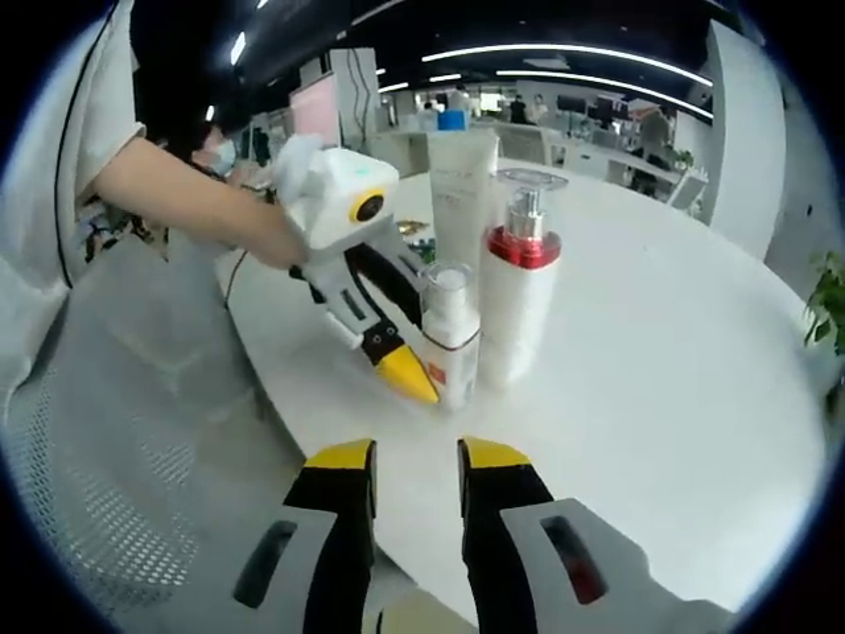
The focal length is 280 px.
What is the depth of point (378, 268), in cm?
21.9
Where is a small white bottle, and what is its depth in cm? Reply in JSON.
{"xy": [450, 316], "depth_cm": 14.7}
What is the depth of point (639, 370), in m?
0.211
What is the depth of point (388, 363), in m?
0.183
